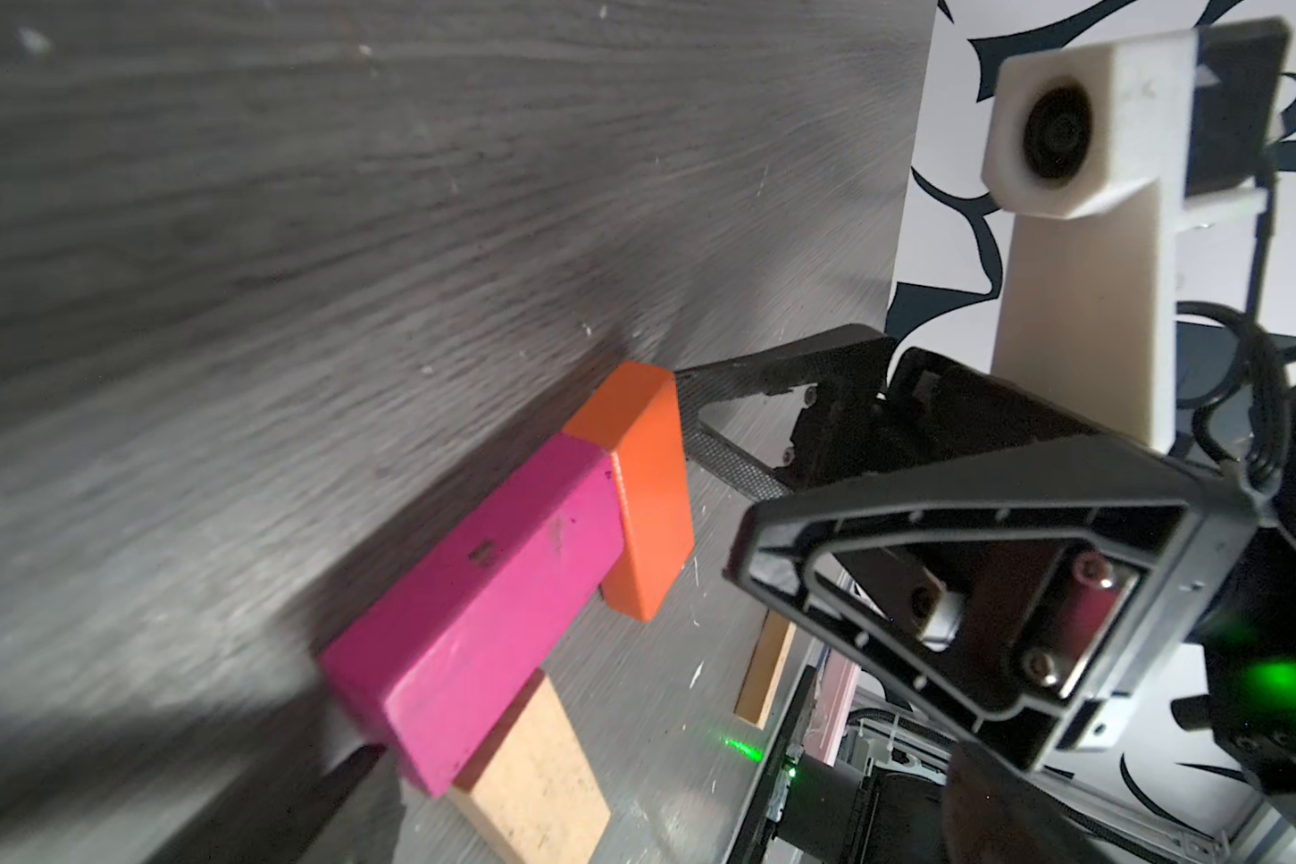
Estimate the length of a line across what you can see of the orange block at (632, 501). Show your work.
Physical size ≈ 6.3 cm
Endpoints: (614, 371), (649, 620)
Size in the image = √((649 - 614)² + (620 - 371)²) = 251 px
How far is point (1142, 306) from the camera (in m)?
0.13
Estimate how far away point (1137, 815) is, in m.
0.69
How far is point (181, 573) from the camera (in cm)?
7.0
